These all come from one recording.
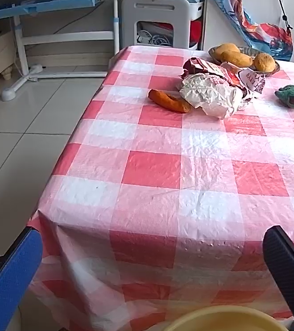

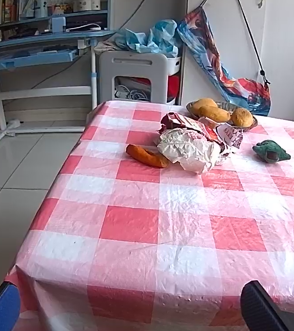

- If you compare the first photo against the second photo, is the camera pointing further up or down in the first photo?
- down
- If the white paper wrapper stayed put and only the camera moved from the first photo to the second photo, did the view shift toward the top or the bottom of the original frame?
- the top
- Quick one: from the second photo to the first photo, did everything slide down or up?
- up
